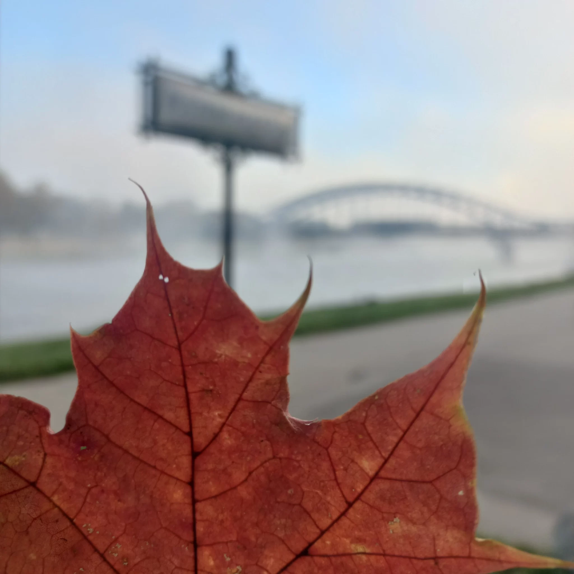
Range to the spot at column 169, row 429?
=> 1.43 m
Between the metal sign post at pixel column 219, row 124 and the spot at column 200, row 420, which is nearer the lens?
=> the spot at column 200, row 420
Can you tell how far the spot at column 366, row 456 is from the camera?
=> 1.43 m
